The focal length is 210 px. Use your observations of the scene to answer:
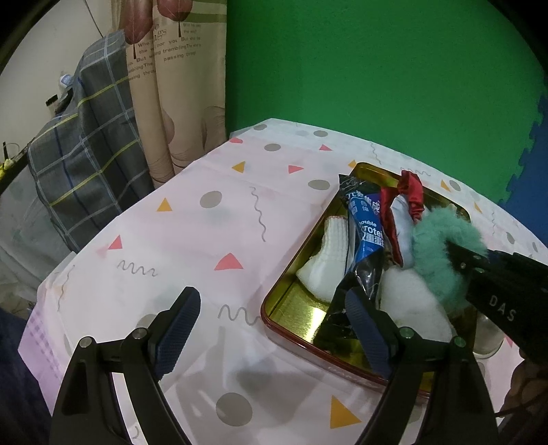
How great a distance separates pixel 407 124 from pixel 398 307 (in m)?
0.389

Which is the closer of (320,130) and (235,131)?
(320,130)

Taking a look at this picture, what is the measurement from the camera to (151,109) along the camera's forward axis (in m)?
0.317

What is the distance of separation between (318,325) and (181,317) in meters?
0.124

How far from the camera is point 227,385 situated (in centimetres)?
13.5

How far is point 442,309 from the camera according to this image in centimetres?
10.9

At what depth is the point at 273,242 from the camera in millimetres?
230

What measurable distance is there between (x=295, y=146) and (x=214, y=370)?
37.8cm

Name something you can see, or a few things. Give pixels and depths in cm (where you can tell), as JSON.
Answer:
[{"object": "pink patterned tablecloth", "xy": [191, 240], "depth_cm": 23.4}, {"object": "curtain", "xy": [175, 85], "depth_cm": 29.4}, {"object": "blue snack packet", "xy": [367, 232], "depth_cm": 14.6}, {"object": "teal scrunchie", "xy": [441, 246], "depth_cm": 12.9}, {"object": "red scrunchie", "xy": [409, 191], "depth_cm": 17.7}, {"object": "plaid cloth", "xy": [81, 143]}]

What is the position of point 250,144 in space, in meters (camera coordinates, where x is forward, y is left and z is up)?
(0.392, 0.044, 0.173)

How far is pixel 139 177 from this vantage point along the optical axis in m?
0.593

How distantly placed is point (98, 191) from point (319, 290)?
631 millimetres

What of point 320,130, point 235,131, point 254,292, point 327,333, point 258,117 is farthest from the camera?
point 235,131

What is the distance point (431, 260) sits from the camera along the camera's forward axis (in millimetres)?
131

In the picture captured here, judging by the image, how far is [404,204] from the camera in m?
0.171

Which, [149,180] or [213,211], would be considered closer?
[213,211]

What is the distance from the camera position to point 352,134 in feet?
1.372

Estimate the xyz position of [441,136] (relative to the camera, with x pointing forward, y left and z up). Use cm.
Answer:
(29.4, -34.6, 19.7)
